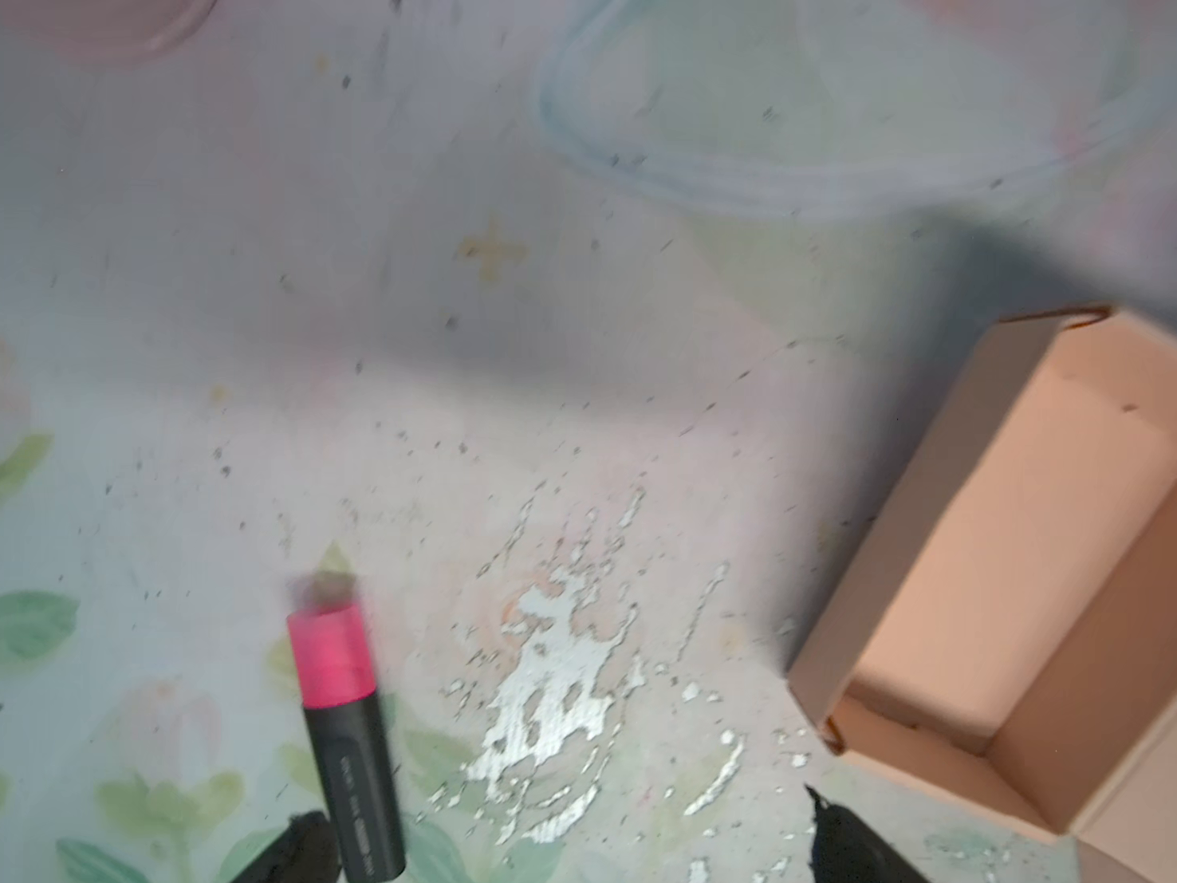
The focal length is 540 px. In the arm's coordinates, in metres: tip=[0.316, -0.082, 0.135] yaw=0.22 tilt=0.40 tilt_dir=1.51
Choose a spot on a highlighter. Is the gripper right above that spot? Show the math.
Highlighter: pixel (342, 728)
Where the gripper would land: (539, 615)
Offset right in the picture: about -0.074 m
Offset up in the picture: about -0.035 m
Picture right, in the arm's axes = (cos(yaw), sin(yaw)) = (cos(0.22), sin(0.22)) = (0.976, 0.218)
Picture up, in the arm's axes = (-sin(yaw), cos(yaw)) = (-0.218, 0.976)
Move = offset right * picture right + offset up * picture up = -0.074 * (0.976, 0.218) + (-0.035) * (-0.218, 0.976) = (-0.065, -0.050) m
Target = tip + move = (0.316, -0.082) + (-0.065, -0.050) = (0.251, -0.132) m
Distance to move = sqrt((-0.065)^2 + (-0.050)^2) = 0.082 m
Lined up (within 0.02 m)? 0.082 >= 0.02, so no
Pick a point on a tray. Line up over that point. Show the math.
Tray: pixel (1052, 571)
Where the gripper would land: (539, 615)
Offset right in the picture: about 0.214 m
Offset up in the picture: about 0.015 m
Picture right, in the arm's axes = (cos(yaw), sin(yaw)) = (cos(0.22), sin(0.22)) = (0.976, 0.218)
Picture up, in the arm's axes = (-sin(yaw), cos(yaw)) = (-0.218, 0.976)
Move = offset right * picture right + offset up * picture up = 0.214 * (0.976, 0.218) + 0.015 * (-0.218, 0.976) = (0.206, 0.061) m
Target = tip + move = (0.316, -0.082) + (0.206, 0.061) = (0.522, -0.021) m
Distance to move = sqrt(0.206^2 + 0.061^2) = 0.215 m
Lined up before moving (within 0.02 m)? 0.215 >= 0.02, so no
